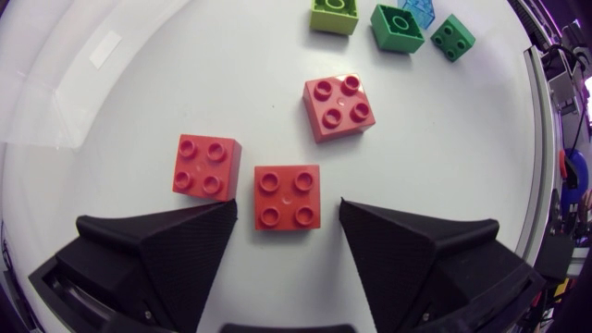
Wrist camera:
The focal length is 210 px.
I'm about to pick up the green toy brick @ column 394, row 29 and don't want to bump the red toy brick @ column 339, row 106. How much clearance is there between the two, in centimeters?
4.2 cm
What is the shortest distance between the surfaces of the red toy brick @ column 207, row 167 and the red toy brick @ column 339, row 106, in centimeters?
3.9 cm
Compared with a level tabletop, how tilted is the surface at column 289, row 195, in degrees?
3 degrees
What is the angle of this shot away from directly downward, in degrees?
6 degrees
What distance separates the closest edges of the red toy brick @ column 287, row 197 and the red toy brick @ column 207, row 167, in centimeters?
1.1 cm
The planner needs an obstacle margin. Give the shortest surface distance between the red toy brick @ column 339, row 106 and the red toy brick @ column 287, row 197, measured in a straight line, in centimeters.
1.3 cm
